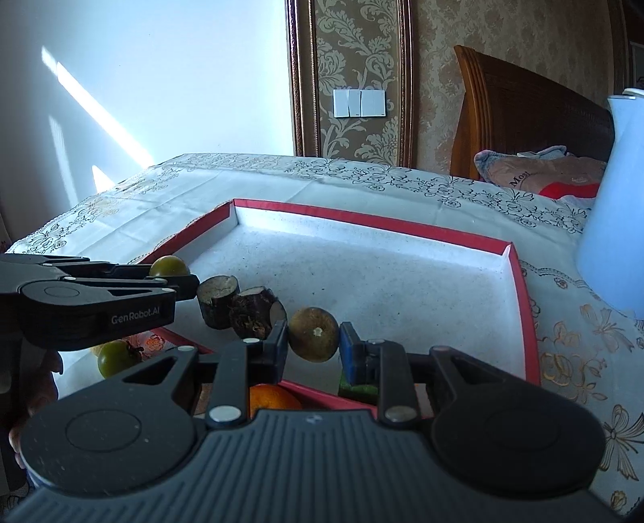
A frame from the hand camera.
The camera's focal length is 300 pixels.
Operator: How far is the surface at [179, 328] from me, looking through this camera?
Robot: 0.224 meters
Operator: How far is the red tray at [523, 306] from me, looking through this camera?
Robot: 0.182 meters
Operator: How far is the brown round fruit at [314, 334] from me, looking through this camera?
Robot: 0.131 meters
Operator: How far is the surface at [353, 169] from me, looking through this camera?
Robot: 0.539 meters
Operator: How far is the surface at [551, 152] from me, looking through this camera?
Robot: 1.005 meters
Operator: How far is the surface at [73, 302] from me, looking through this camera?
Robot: 0.092 meters
